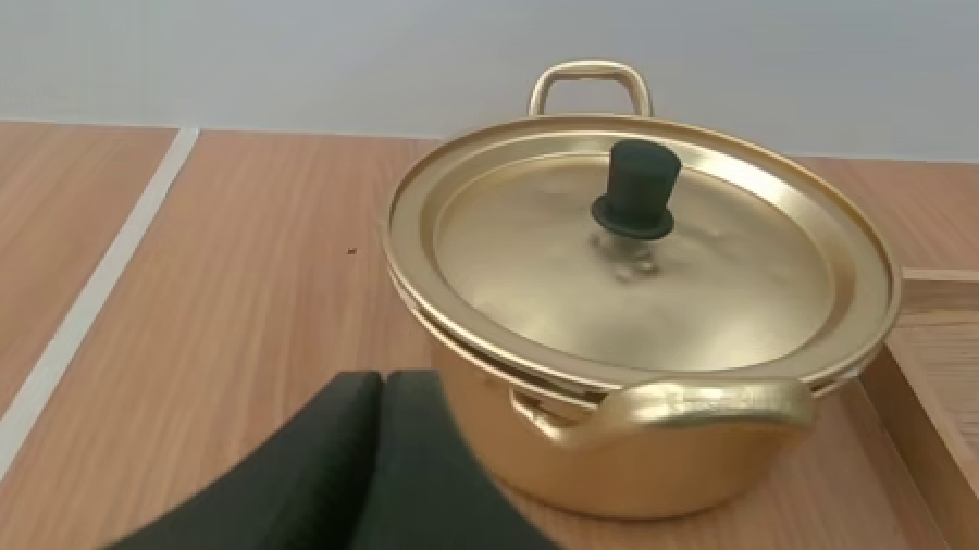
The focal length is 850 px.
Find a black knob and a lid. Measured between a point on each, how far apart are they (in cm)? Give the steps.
Black knob: at (631, 207), depth ~ 27.7 cm
Lid: at (597, 251), depth ~ 27.4 cm
Gap across the image ~ 1.8 cm
Depth gap = 27.7 - 27.4 = 0.3 cm
Total distance = sqrt(gap across the image**2 + depth gap**2) = sqrt(1.8**2 + 0.3**2) = 1.8 cm
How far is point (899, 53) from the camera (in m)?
0.471
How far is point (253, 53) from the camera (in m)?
0.472
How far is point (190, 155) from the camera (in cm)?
47.2
